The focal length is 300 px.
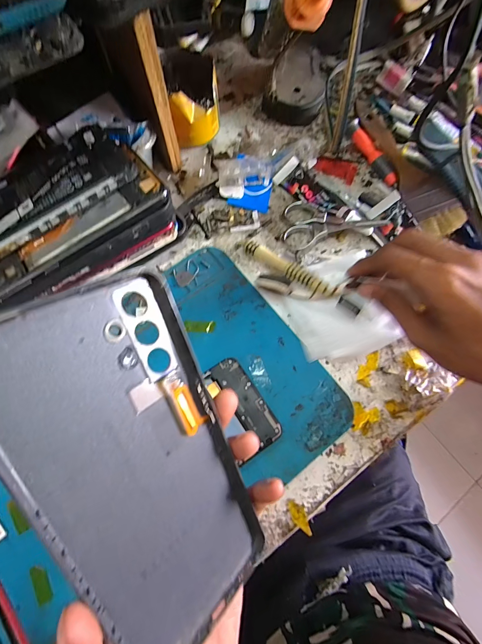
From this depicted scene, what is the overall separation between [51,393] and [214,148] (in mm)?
303

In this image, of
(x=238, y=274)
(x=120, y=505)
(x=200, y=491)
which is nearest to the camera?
(x=120, y=505)

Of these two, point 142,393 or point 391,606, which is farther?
point 391,606

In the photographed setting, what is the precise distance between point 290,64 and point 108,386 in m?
0.388

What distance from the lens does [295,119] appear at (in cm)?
33.1

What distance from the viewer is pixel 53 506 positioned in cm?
10.1

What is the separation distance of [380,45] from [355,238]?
0.278 meters

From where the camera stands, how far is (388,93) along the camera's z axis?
35.3 centimetres

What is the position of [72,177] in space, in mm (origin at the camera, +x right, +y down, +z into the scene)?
(-118, -101, 213)

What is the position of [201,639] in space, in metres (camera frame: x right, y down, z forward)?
(-0.018, 0.144, 0.138)

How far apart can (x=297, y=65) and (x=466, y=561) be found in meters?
1.567

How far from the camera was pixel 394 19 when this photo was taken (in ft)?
1.174

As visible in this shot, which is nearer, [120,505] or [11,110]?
[120,505]

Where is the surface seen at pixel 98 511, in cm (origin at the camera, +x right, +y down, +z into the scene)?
(-5.3, 7.0, 11.2)

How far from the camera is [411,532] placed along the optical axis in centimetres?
41.8

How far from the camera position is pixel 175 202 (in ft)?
0.999

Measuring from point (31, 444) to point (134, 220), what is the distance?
0.160 m

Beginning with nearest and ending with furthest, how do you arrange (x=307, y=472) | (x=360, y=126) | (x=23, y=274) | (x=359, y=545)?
(x=23, y=274), (x=307, y=472), (x=360, y=126), (x=359, y=545)

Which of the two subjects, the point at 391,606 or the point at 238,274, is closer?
the point at 238,274

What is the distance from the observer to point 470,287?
7.03 inches

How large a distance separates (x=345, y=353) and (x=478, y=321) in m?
0.091

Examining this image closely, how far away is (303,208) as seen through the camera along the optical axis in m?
0.297

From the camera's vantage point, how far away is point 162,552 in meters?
0.130
